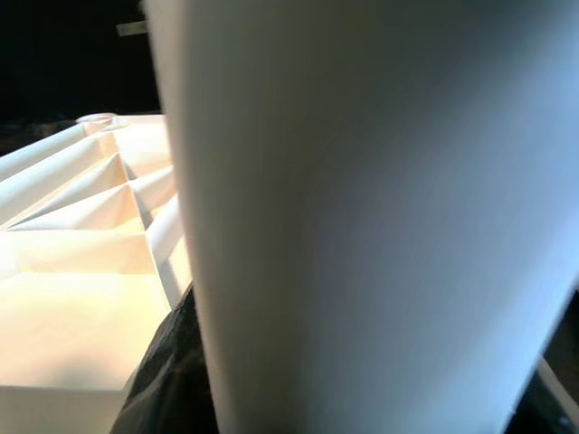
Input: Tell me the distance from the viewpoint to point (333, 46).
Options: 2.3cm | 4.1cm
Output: 4.1cm
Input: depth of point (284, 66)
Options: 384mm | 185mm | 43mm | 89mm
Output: 43mm
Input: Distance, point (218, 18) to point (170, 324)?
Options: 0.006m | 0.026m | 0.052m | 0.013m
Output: 0.052m
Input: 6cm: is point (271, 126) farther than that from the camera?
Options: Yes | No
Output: No
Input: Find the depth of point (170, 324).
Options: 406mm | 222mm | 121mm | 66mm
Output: 66mm
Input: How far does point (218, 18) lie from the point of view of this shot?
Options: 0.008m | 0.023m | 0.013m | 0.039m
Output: 0.039m
